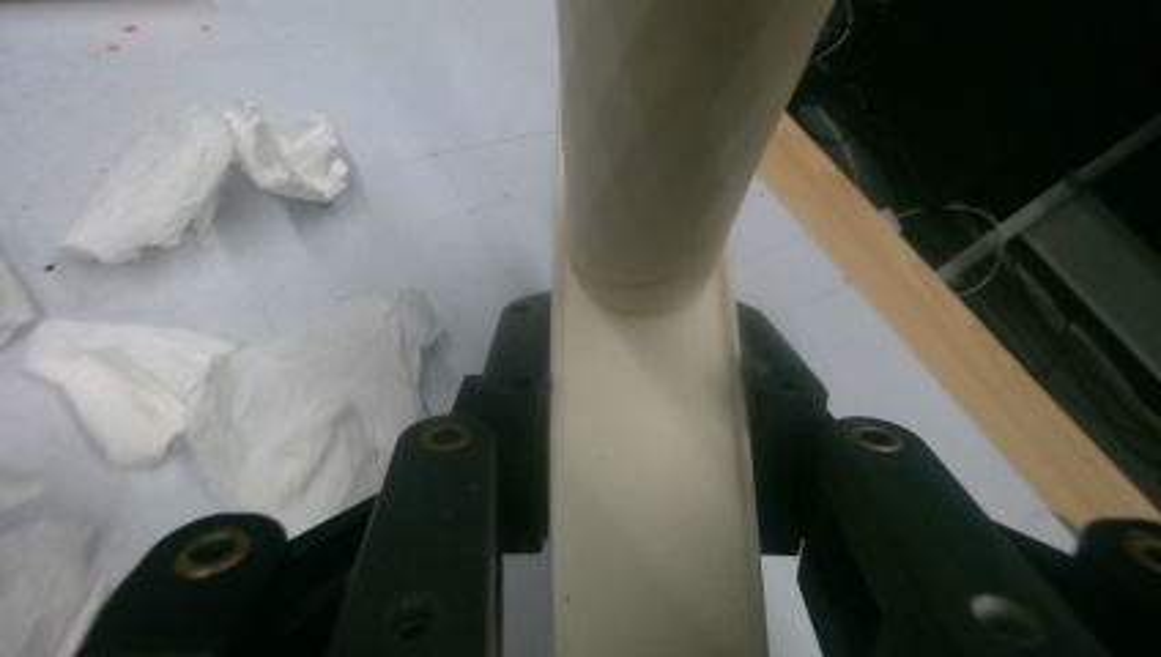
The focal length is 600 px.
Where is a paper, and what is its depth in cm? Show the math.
Position in the image: (291, 162)
Opposite edges: (233, 146), (342, 160)
Size in the image = sqrt((342 - 233)**2 + (160 - 146)**2) = 110 px
Real size ~ 3.4 cm
Depth = focal length * real size / size in the image = 600 * 3.4 / 110 = 18.5 cm
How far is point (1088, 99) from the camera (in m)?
1.158
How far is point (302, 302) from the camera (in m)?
0.178
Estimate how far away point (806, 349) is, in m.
0.242
